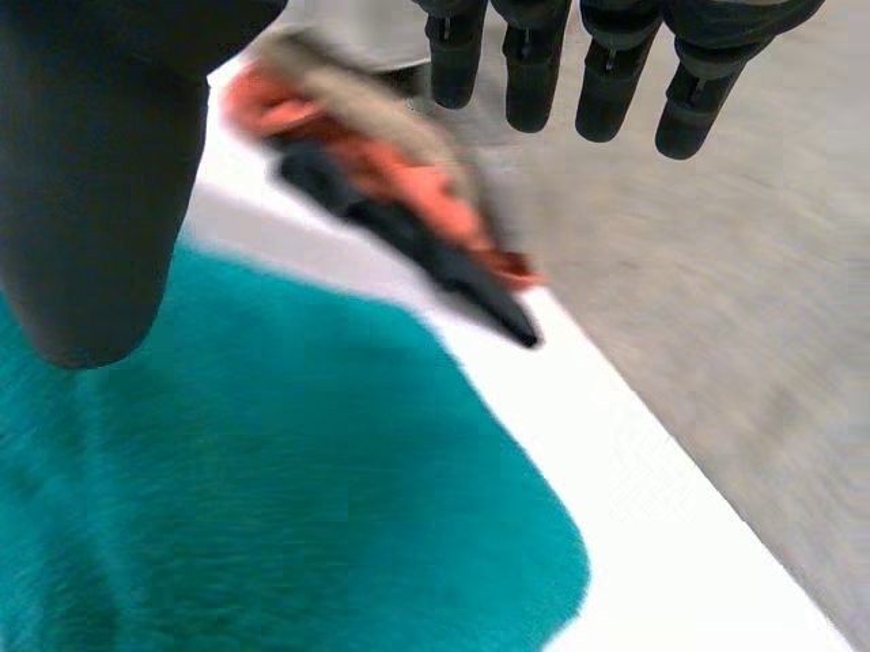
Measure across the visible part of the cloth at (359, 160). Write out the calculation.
Real size ≈ 30.2 cm
Edges: (230, 84), (521, 255)
Apparent size = sqrt((521 - 230)^2 + (255 - 84)^2) = 338 px
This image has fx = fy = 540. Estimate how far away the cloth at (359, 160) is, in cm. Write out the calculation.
Depth = focal length * real size / apparent size = 540 * 30.2 / 338 = 48.2 cm
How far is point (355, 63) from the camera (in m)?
0.46
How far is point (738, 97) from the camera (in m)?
0.62
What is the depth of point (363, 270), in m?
0.40
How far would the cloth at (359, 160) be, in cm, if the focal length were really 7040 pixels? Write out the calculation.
Depth = focal length * real size / apparent size = 7040 * 30.2 / 338 = 629.0 cm
